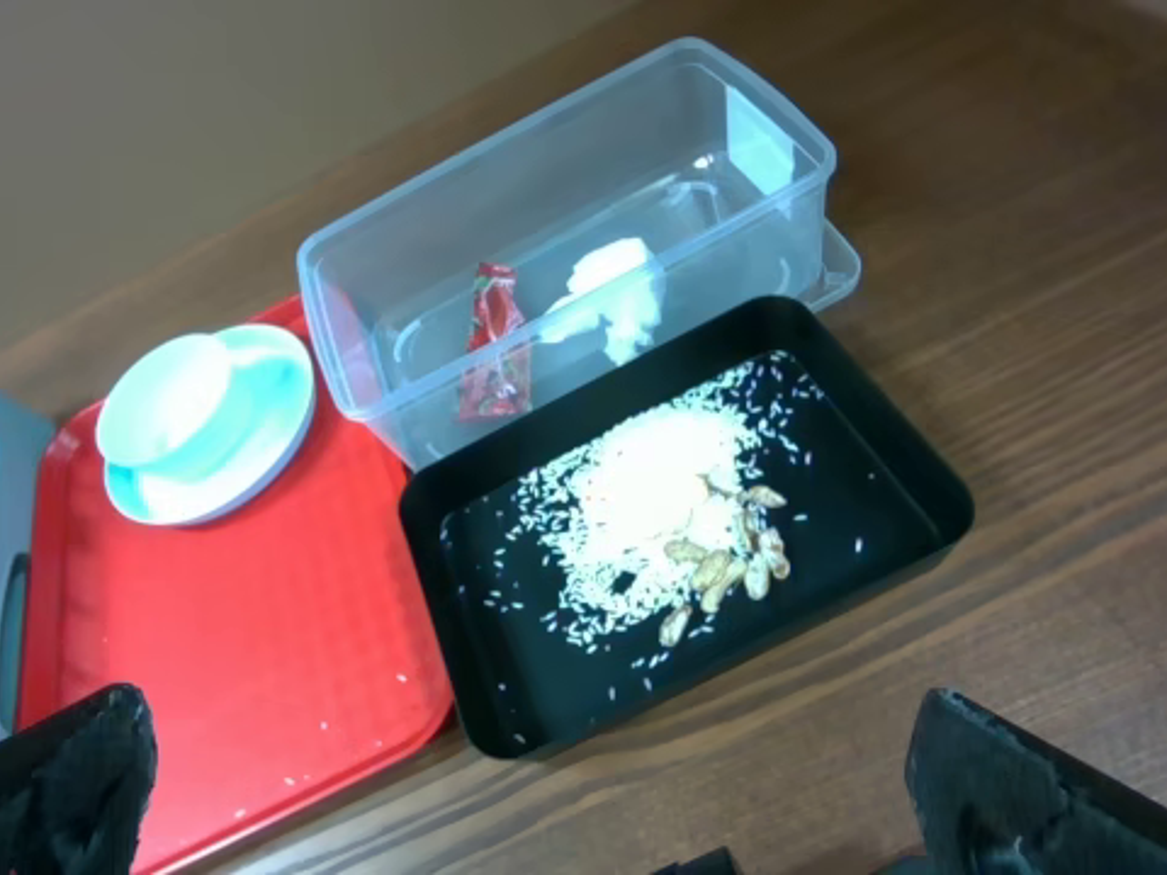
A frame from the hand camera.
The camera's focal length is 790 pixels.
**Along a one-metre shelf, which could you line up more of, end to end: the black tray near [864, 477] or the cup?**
the cup

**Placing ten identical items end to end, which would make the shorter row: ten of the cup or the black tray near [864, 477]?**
the cup

